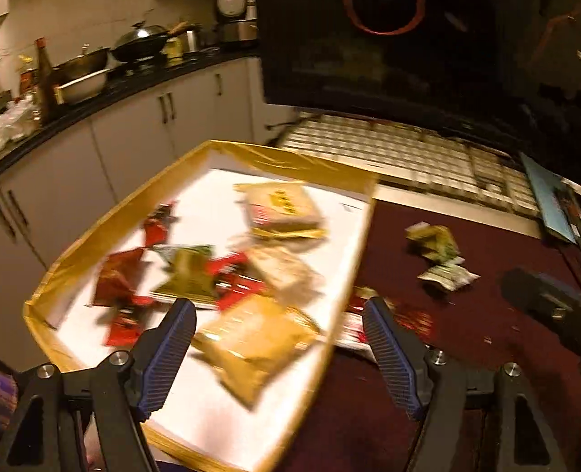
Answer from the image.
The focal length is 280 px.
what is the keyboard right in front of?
The dark monitor screen.
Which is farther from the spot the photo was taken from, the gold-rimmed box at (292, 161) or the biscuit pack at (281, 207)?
gold-rimmed box
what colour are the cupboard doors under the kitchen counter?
The cupboard doors are light grey.
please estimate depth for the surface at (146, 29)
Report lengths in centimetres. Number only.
96.1
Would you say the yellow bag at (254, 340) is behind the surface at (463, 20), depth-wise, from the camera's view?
nope
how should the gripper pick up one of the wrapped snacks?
Gently, without crushing what's inside.
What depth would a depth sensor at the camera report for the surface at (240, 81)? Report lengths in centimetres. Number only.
150.2
